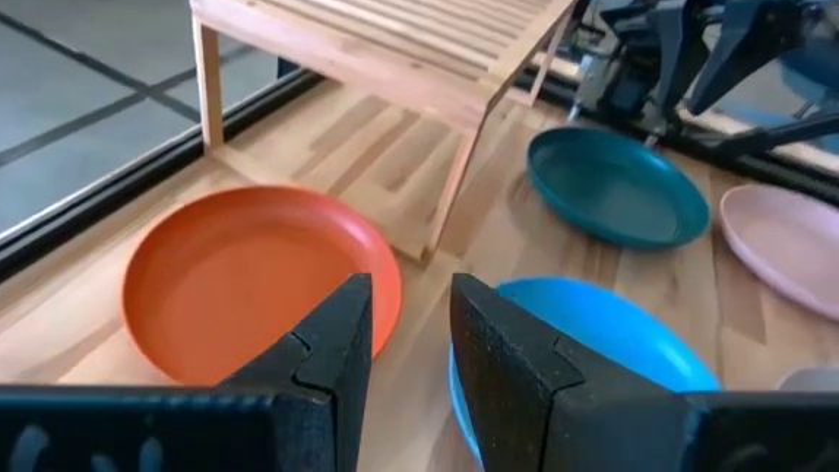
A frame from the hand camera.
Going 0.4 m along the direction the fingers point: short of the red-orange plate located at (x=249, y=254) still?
Nope.

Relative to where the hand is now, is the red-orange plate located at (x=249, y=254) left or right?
Left.

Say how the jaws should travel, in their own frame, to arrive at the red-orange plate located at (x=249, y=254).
Left by 0.114 m / down by 0.109 m / forward by 0.257 m.

